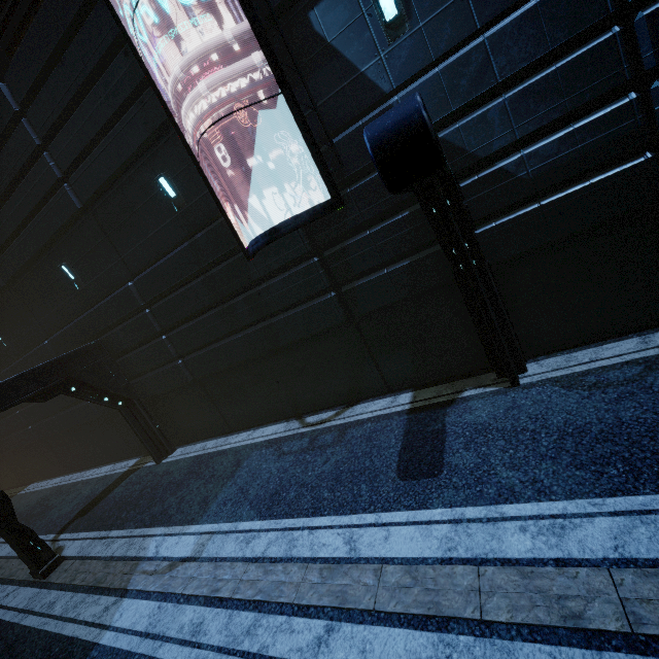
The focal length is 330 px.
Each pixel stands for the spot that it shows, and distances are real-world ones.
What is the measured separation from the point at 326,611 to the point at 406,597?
43.7 inches

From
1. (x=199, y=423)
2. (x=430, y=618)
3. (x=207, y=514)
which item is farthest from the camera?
(x=199, y=423)

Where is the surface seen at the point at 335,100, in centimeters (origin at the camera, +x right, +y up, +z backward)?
(11, 452, -651)

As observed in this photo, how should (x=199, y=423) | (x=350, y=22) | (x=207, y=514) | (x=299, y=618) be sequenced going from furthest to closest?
1. (x=199, y=423)
2. (x=207, y=514)
3. (x=350, y=22)
4. (x=299, y=618)

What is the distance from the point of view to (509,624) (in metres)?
3.29

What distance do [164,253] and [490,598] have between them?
33.6ft

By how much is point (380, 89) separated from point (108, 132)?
7022 mm

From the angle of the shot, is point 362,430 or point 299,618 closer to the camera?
point 299,618

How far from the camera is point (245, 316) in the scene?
356 inches

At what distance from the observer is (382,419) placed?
25.4 ft

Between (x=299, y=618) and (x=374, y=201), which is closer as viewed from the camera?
(x=299, y=618)

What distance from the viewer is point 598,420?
493cm

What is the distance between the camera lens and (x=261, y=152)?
7.40 metres

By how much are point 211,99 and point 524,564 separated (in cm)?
981

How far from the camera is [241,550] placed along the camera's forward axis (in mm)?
6035

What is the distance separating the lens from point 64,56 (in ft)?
25.8

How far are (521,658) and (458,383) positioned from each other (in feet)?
16.6

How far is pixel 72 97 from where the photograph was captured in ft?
27.0

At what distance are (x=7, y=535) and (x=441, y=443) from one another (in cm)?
1057

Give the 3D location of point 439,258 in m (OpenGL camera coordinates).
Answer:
(2.26, 1.45, -6.79)

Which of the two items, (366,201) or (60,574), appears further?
(60,574)

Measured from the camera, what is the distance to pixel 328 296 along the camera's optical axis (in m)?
7.99

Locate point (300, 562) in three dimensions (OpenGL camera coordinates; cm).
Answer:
(-46, -366, -518)
